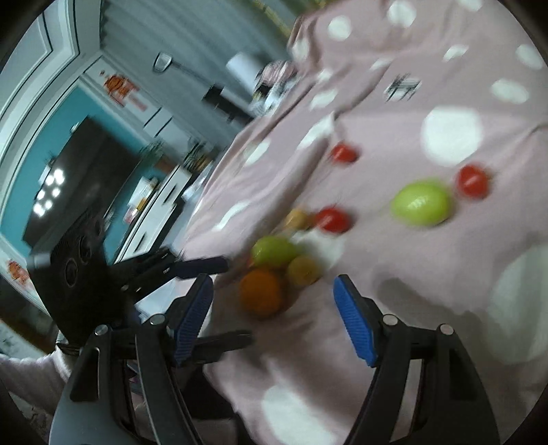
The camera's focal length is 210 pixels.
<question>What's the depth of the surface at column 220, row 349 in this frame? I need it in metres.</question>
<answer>0.112 m from the camera.</answer>
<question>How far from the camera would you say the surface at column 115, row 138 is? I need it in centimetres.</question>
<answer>It's 165.1 cm away.</answer>
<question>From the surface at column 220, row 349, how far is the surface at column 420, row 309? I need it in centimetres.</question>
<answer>They're about 13.3 cm apart.</answer>
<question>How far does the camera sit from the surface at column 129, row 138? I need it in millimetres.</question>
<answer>Somewhere near 1752 mm.</answer>
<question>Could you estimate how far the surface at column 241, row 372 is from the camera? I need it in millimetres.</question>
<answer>The camera is 154 mm from the surface at column 241, row 372.</answer>
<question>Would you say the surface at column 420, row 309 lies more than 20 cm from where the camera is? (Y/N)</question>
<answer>N.</answer>
